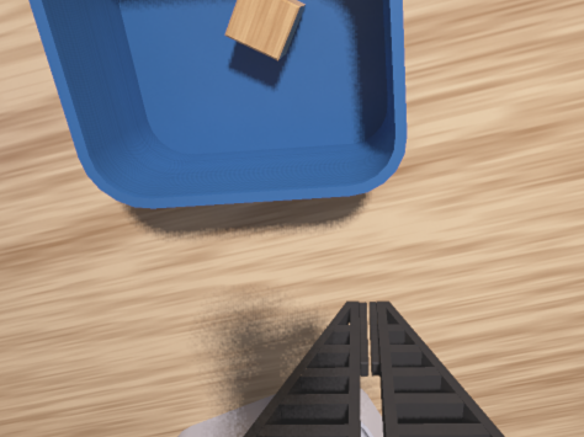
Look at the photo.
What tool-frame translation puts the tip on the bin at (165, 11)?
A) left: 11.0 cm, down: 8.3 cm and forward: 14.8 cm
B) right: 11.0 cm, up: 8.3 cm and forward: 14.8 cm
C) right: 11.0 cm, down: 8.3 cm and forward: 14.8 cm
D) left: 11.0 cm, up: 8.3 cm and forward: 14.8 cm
D)
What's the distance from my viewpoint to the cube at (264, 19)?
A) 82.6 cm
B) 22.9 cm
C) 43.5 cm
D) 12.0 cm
B)
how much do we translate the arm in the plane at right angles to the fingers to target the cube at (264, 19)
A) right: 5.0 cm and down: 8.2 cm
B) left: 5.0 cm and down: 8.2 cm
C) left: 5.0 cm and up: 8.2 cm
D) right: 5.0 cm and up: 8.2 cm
C)
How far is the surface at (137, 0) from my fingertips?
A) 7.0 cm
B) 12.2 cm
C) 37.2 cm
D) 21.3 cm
D)
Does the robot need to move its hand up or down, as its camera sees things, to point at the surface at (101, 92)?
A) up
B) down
A)
